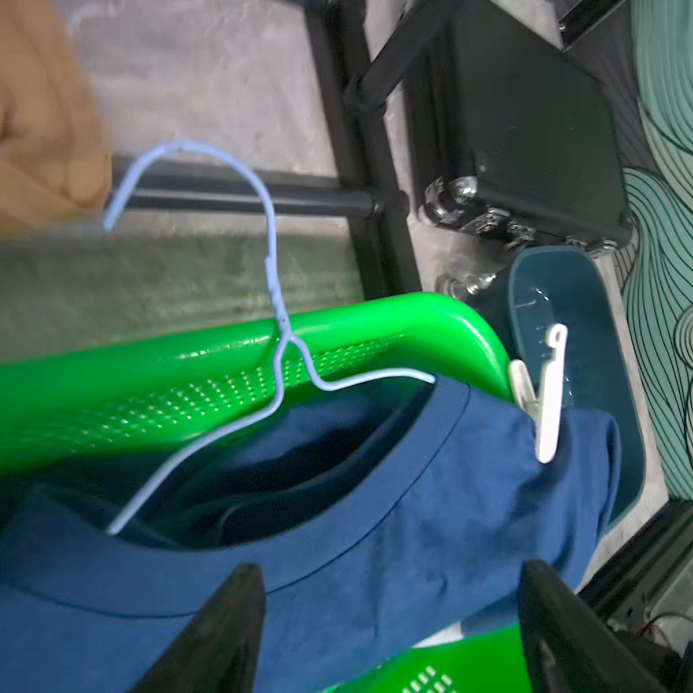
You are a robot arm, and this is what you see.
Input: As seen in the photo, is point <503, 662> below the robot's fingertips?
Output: Yes.
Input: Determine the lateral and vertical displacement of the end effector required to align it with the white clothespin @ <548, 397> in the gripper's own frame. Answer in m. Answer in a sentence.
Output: The sideways and vertical offset from the gripper's axis to the white clothespin @ <548, 397> is 0.092 m right and 0.035 m down.
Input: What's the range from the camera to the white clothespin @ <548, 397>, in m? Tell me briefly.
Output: 0.225 m.
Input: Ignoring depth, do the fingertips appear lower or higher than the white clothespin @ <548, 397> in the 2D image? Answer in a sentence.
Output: In the 2D image, the fingertips appear lower than the white clothespin @ <548, 397>.
